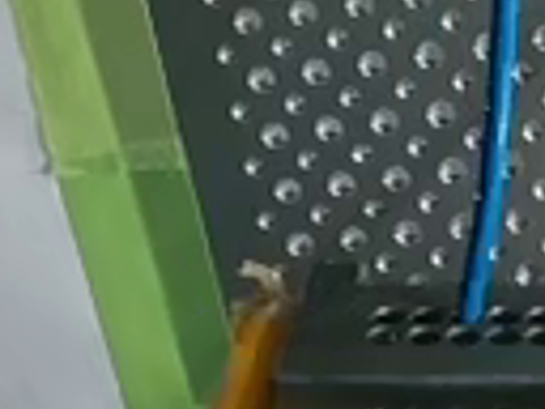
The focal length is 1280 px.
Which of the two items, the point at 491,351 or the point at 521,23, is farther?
the point at 521,23

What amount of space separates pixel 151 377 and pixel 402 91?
15.1cm

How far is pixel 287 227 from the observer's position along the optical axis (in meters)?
0.455

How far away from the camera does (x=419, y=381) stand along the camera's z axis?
0.370 feet

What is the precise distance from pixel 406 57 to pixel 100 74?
11.1 centimetres

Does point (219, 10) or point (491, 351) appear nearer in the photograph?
point (491, 351)

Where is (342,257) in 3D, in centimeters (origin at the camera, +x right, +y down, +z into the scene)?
(2.4, 1.9, 45.2)

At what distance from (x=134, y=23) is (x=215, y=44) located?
0.029m

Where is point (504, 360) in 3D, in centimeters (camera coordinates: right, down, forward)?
(2.1, 1.4, 11.3)

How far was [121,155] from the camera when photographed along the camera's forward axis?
0.469 metres

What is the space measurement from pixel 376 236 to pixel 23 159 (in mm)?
133

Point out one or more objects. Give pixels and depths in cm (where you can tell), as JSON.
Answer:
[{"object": "grey perforated connector", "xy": [504, 364], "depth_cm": 11.3}, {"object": "blue cable", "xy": [513, 19]}]

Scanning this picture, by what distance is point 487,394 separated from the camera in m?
0.112

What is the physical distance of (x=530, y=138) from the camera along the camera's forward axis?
41.4 centimetres

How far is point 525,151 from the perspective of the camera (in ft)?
1.362

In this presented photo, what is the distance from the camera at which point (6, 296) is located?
506 mm

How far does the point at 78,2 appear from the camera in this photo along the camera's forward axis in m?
0.455
